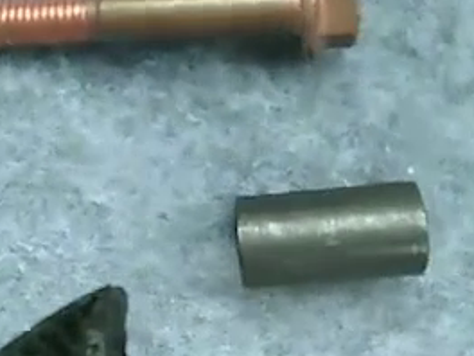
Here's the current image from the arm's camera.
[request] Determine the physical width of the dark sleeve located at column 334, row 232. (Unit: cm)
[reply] ~1.7 centimetres
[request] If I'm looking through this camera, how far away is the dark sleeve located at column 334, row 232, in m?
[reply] ~0.144 metres
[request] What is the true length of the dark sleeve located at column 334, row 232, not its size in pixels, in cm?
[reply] ~3.4 centimetres
